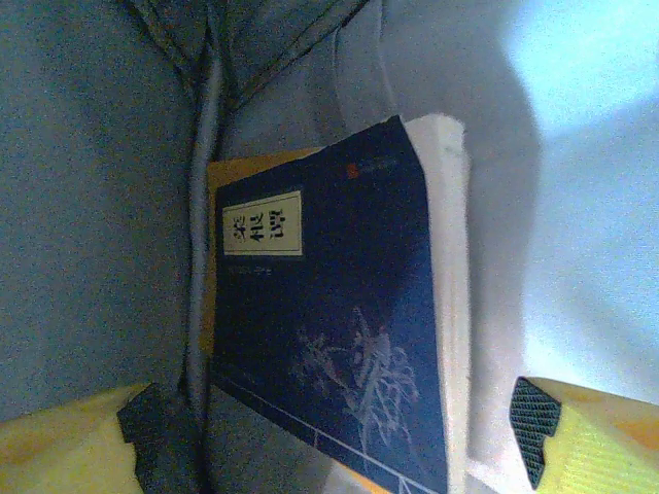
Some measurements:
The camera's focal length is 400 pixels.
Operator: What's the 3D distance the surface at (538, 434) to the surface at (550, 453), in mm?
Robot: 5 mm
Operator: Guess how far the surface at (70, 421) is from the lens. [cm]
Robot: 7.2 cm
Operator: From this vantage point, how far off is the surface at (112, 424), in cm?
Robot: 7.4 cm
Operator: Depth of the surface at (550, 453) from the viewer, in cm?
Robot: 7.9 cm
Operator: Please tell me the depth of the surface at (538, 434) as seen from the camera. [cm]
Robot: 8.3 cm
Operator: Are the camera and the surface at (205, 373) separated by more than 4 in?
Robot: Yes
